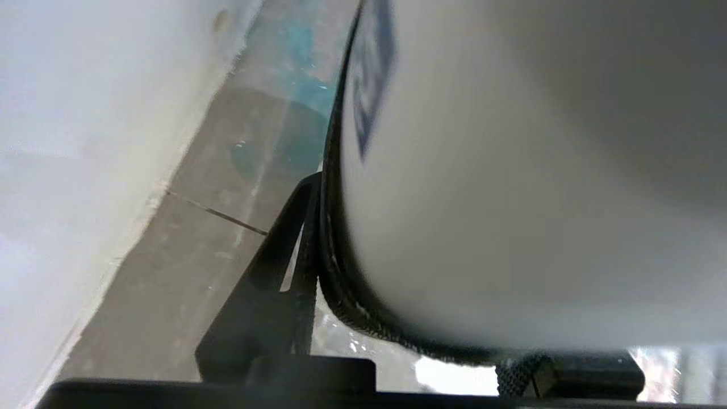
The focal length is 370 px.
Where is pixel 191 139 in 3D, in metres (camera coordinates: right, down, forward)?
(-0.115, -0.042, 0.241)

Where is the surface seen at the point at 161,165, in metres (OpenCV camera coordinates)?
(-0.130, -0.025, 0.234)

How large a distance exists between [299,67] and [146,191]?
13.3cm

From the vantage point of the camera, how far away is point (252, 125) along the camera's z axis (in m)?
0.249

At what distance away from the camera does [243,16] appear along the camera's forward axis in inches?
10.21

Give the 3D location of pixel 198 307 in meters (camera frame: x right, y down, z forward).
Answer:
(-0.100, 0.063, 0.220)

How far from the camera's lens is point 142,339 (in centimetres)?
20.9

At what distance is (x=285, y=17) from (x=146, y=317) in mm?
222

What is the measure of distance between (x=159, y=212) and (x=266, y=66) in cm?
12.2

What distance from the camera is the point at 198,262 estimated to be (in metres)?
0.225

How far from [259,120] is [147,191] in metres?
0.085

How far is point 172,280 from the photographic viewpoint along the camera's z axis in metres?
0.219

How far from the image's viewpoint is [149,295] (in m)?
0.214

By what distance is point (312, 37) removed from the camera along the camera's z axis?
0.269 meters

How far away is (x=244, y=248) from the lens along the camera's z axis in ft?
0.772

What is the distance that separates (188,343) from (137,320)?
0.032 m

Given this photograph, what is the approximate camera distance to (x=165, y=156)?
0.235 metres

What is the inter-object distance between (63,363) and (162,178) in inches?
4.56
